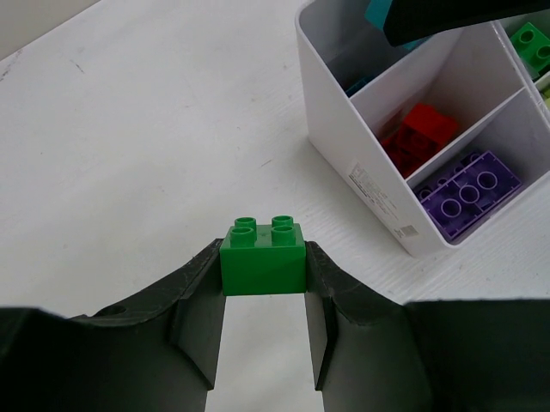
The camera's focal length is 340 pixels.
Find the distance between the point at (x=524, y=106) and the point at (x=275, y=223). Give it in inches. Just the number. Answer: 6.8
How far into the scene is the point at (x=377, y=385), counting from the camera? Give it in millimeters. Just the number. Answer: 51
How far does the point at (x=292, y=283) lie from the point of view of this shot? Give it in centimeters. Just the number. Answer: 12.4
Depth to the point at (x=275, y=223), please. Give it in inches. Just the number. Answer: 5.7
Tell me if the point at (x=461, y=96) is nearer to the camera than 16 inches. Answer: Yes.
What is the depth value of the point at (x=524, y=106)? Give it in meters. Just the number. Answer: 0.199
